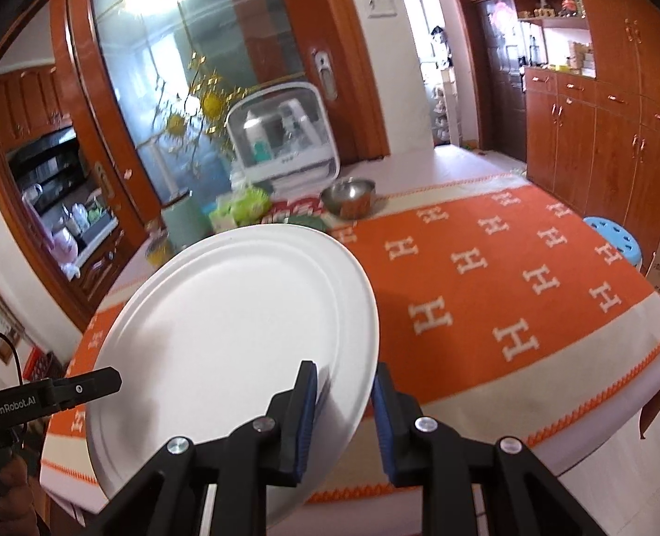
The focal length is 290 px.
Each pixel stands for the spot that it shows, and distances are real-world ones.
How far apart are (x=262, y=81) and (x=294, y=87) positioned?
16.4cm

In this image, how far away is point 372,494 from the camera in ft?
0.594

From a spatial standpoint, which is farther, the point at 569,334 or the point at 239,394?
the point at 569,334

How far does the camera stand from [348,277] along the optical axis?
5.70 inches

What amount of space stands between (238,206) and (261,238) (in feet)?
1.650

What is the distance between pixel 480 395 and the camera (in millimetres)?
226

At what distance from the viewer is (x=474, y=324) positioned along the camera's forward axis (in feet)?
0.958

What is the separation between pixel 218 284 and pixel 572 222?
1.868ft

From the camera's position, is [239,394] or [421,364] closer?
[239,394]

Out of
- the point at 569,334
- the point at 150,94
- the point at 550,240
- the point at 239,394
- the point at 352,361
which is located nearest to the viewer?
the point at 352,361

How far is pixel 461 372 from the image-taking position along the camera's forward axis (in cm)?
25.2

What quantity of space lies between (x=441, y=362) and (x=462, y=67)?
11.407 ft

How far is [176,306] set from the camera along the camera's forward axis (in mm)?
195

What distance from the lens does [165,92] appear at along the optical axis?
0.669 metres

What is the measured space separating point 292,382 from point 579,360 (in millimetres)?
300

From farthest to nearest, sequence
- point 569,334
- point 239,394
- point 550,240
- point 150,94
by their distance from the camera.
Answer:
point 150,94, point 550,240, point 569,334, point 239,394

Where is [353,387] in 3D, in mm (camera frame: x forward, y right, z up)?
(105, 9, -47)

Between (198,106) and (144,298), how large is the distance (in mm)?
792

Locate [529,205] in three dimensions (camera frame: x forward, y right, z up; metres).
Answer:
(0.455, 0.390, 0.135)

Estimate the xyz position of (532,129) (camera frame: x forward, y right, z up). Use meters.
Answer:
(1.600, 1.532, 1.127)

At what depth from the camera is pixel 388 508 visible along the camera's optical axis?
0.550 feet

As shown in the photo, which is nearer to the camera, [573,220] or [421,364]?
[421,364]

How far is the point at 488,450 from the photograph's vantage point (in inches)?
2.39
